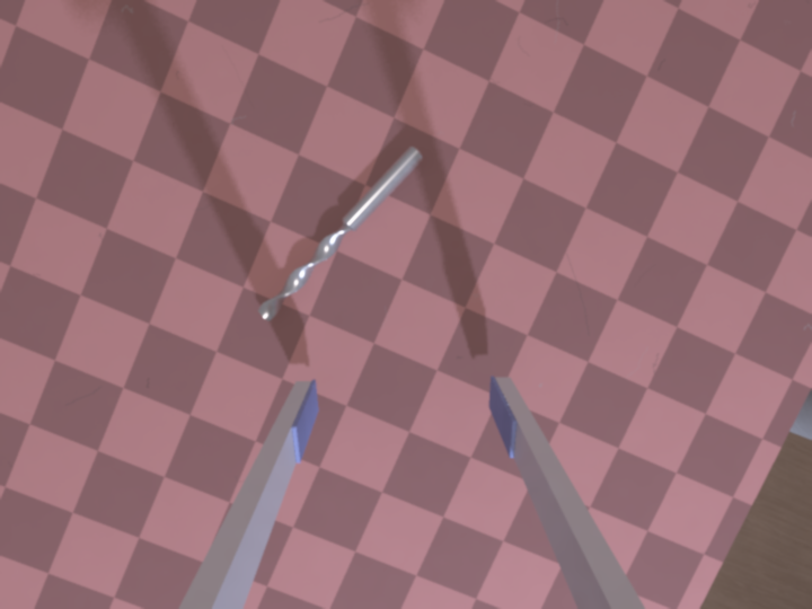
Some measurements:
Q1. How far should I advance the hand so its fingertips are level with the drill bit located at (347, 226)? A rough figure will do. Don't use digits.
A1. Two centimetres.

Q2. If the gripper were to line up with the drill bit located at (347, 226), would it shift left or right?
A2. Left.

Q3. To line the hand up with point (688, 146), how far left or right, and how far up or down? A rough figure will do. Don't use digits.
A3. Right twelve centimetres, up nine centimetres.

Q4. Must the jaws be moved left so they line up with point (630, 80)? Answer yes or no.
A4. No.

